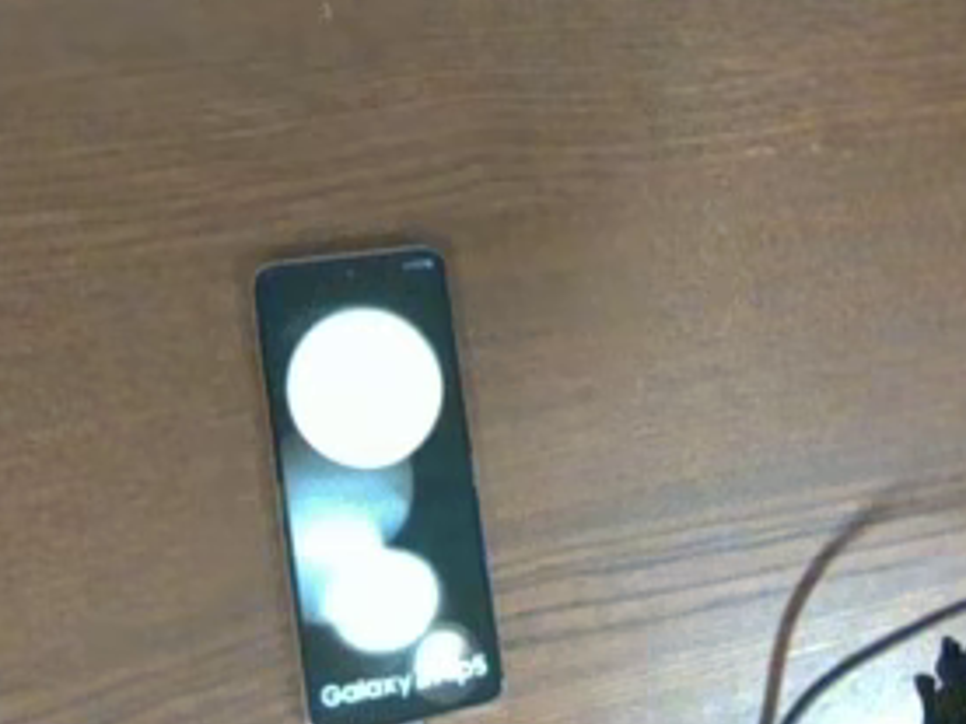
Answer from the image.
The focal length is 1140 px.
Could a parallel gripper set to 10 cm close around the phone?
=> yes
